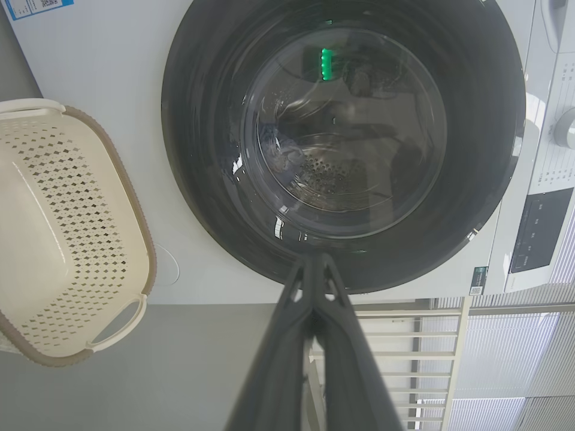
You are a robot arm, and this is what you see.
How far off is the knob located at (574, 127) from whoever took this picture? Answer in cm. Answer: Depth: 32.0 cm.
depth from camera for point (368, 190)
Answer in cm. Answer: About 43.0 cm from the camera.
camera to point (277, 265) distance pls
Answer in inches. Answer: About 18.4 in.
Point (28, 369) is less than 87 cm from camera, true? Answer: yep
